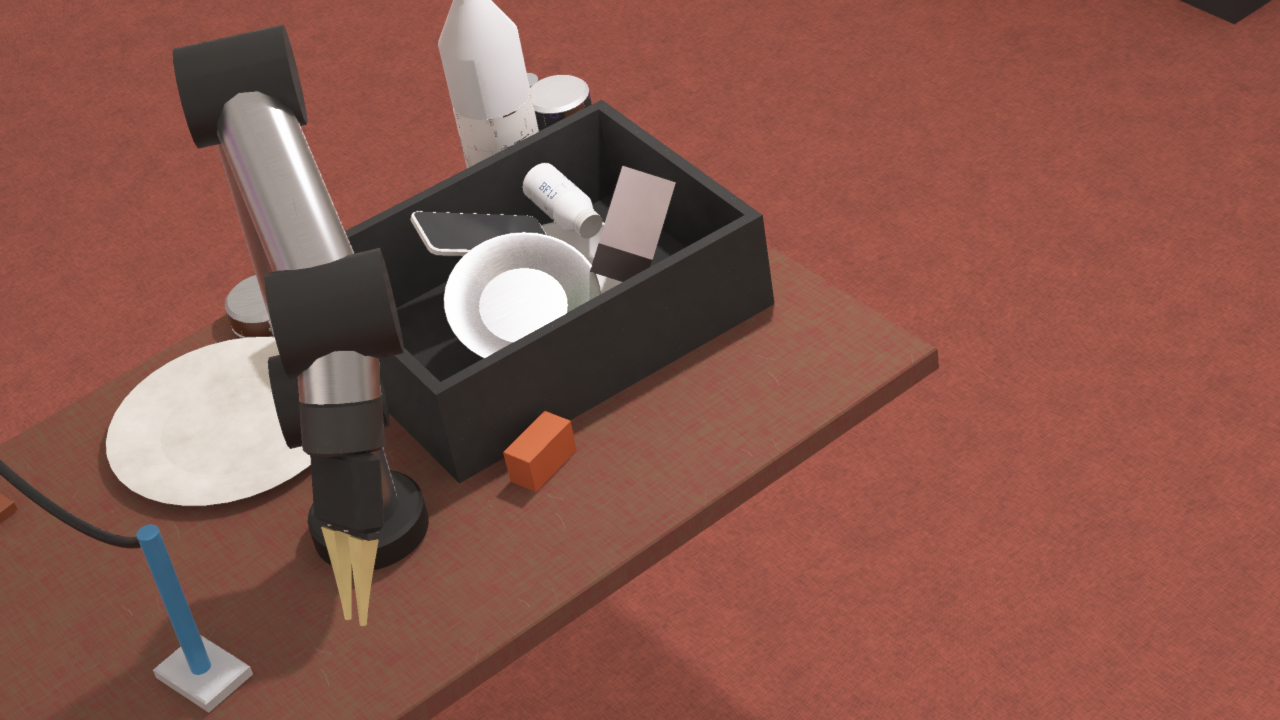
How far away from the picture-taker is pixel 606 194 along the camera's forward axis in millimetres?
2641

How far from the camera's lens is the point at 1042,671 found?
3.085 m

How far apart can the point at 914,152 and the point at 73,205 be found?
5.053 ft

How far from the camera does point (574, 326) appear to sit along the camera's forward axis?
7.556ft

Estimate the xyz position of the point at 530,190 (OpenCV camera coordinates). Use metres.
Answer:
(-0.120, -0.186, 2.526)

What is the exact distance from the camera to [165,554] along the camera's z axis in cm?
205.3

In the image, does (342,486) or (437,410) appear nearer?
(342,486)

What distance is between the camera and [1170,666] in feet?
10.042

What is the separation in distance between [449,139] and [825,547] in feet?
4.252

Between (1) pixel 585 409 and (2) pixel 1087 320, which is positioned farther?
(2) pixel 1087 320

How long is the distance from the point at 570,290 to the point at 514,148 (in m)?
0.211

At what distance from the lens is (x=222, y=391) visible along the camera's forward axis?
8.115ft

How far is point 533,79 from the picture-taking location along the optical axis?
267.3cm

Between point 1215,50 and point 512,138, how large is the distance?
77.57 inches

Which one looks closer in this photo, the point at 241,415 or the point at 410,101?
the point at 241,415

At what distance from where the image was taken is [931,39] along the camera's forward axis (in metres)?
4.259

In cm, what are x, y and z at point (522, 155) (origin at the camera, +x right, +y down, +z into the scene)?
(-12.9, -22.5, 254.0)
